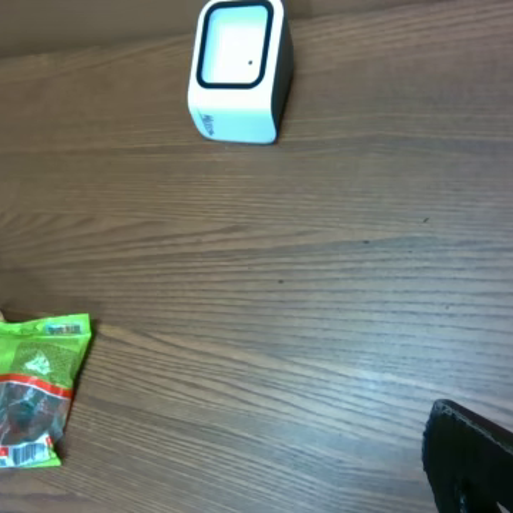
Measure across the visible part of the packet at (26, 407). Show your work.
Actual size ≈ 14.1 cm
Opposite edges: (19, 324), (31, 466)
Size in the image = √((31 - 19)² + (466 - 324)²) = 143 px
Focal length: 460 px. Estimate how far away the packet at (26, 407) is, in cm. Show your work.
Distance from the camera = focal length × actual size / size in the image = 460 × 14.1 / 143 = 45.4 cm
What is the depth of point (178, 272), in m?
0.475
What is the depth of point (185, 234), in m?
0.487
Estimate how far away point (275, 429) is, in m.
0.391
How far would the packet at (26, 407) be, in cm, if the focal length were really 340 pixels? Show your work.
Distance from the camera = focal length × actual size / size in the image = 340 × 14.1 / 143 = 33.5 cm
